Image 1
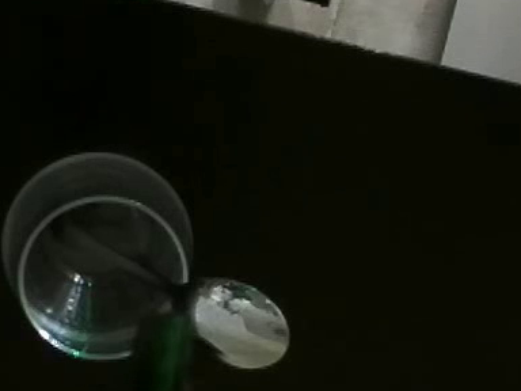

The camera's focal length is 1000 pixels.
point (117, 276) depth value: 46.4 centimeters
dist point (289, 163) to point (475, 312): 14.2 centimeters
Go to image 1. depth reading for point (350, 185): 54.1 centimeters
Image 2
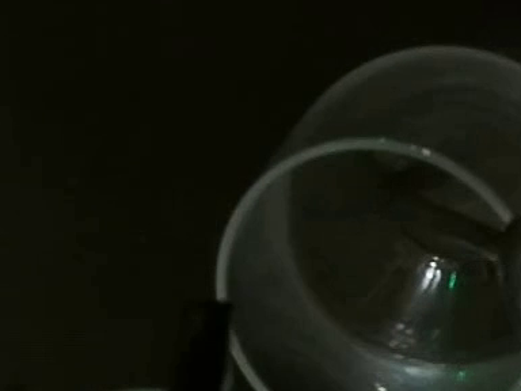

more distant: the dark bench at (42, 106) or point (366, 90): the dark bench at (42, 106)
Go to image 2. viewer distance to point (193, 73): 32.4 centimeters
